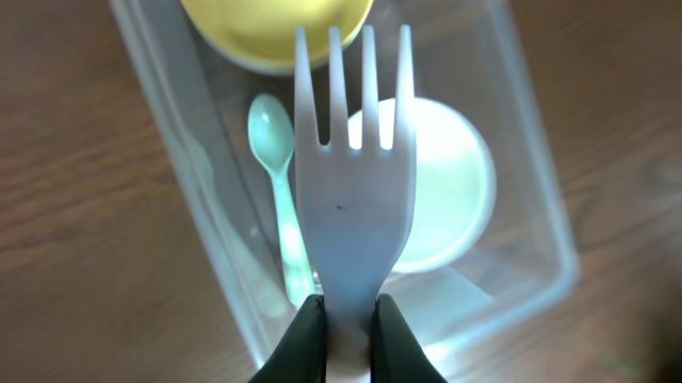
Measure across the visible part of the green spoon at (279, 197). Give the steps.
Actual span ≈ 16.5 cm
Opposite edges: (265, 93), (295, 305)
Span in pixels = √((295 - 265)² + (305 - 93)²) = 214 px
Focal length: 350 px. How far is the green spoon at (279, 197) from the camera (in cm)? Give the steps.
Depth = focal length × actual span / span in pixels = 350 × 16.5 / 214 = 27.0 cm
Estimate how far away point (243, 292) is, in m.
0.27
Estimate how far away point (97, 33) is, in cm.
24.8
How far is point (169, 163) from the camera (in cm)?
25.9
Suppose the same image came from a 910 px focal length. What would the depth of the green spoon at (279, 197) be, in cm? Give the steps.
Depth = focal length × actual span / span in pixels = 910 × 16.5 / 214 = 70.2 cm
